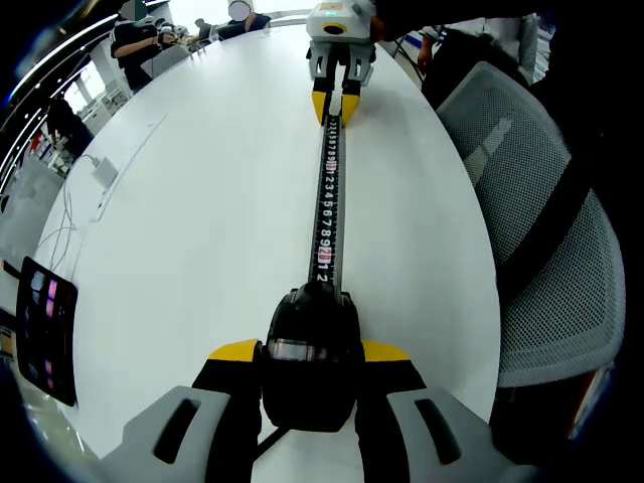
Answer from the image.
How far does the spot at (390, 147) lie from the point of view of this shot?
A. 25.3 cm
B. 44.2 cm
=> A. 25.3 cm
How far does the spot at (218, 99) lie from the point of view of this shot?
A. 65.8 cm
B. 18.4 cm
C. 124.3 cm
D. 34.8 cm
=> D. 34.8 cm
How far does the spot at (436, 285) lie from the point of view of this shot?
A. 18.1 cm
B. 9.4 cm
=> A. 18.1 cm
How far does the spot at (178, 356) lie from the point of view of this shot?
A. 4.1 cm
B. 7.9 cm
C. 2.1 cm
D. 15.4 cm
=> D. 15.4 cm
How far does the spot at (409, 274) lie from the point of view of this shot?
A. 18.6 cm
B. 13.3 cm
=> A. 18.6 cm
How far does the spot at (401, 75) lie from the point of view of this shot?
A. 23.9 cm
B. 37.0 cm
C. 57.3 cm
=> B. 37.0 cm
